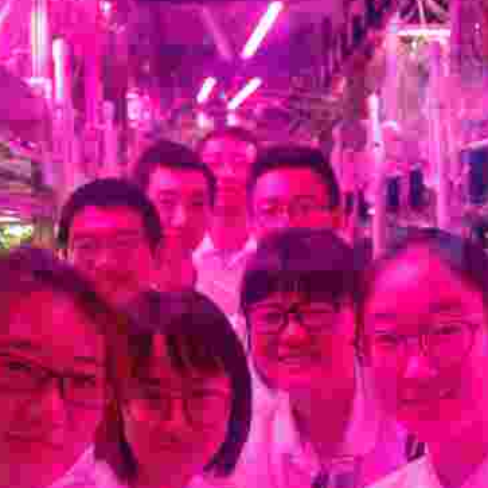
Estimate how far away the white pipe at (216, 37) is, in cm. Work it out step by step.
Edges: (203, 8), (232, 59)
Real span ≈ 8.9 cm
Span in pixels = √((232 - 203)² + (59 - 8)²) = 59 px
Focal length ≈ 920 px
Depth = focal length · real span / span in pixels = 920 · 8.9 / 59 = 138.8 cm
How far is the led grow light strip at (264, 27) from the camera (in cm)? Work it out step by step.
Edges: (279, 1), (244, 60)
Real span ≈ 10.7 cm
Span in pixels = √((279 - 244)² + (60 - 1)²) = 69 px
Depth = focal length · real span / span in pixels = 920 · 10.7 / 69 = 142.7 cm
